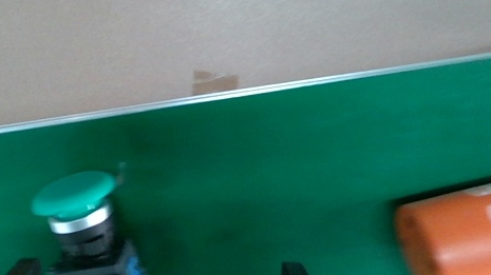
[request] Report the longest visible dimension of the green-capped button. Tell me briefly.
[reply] Physically, the green-capped button is about 0.041m in length.
